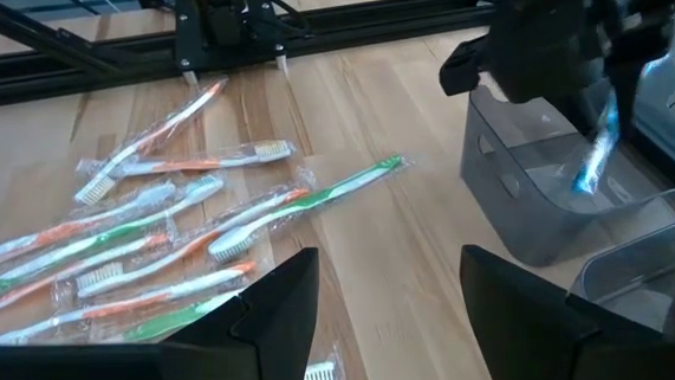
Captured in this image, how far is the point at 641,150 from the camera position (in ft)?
1.167

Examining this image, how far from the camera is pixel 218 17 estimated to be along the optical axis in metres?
0.437

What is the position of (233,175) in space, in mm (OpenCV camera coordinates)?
(-96, -13, 361)

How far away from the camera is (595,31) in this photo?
0.571 feet

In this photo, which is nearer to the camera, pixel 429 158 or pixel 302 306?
pixel 302 306

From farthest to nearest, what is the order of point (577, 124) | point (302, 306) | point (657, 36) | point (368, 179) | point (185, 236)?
point (368, 179)
point (185, 236)
point (577, 124)
point (657, 36)
point (302, 306)

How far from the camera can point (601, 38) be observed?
0.178 meters

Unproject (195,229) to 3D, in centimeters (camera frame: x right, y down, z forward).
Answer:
(-11.7, 3.3, 32.2)

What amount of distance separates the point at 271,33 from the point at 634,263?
1.423ft

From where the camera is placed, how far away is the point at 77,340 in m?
0.267

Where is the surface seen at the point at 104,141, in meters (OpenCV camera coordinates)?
(-0.235, -0.049, 0.397)

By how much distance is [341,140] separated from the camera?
38.7 cm

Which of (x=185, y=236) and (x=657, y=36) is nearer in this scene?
(x=657, y=36)

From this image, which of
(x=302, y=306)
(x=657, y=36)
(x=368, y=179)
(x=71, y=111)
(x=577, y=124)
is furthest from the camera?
(x=71, y=111)

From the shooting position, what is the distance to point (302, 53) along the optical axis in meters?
0.486

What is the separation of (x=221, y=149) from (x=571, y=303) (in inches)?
14.10

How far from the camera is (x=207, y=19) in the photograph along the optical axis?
1.444ft

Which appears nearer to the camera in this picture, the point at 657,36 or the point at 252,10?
the point at 657,36

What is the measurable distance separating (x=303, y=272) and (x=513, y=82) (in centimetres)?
17.4

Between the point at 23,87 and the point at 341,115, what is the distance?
349 millimetres

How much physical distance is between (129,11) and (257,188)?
407 millimetres

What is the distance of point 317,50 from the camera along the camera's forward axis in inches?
19.25

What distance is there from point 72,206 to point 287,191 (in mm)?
188
